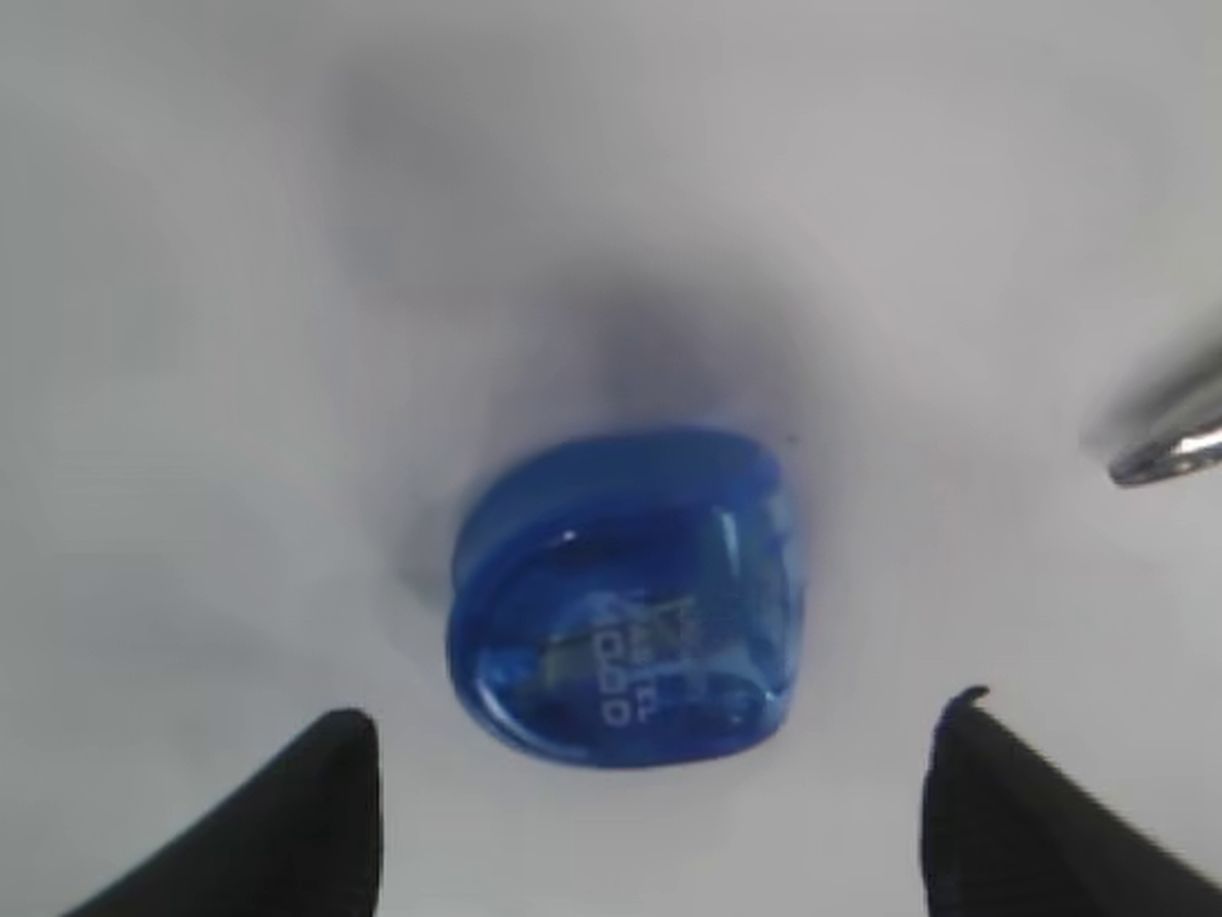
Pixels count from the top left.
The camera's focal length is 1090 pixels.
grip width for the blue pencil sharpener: 38 millimeters.
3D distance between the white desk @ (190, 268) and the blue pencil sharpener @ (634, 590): 57 millimeters.
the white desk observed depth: 114 millimeters.
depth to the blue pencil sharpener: 114 millimeters.
